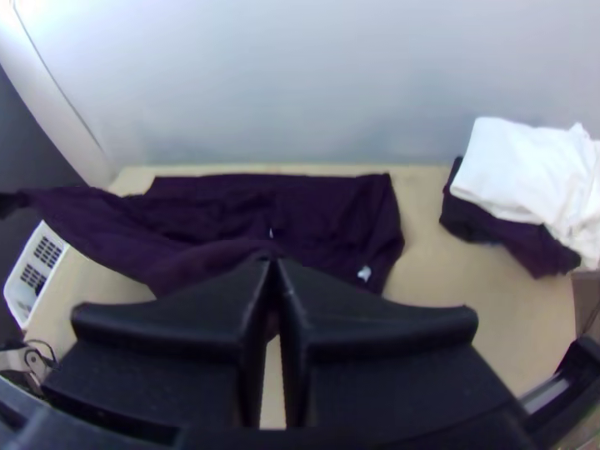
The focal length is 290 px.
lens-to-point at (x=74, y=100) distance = 82.6 cm
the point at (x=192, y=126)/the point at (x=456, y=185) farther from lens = the point at (x=192, y=126)
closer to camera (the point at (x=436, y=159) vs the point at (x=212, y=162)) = the point at (x=436, y=159)
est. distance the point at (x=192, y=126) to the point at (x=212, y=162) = 15.5 cm
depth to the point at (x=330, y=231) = 47.8 cm
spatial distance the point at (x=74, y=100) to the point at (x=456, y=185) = 132.4 cm
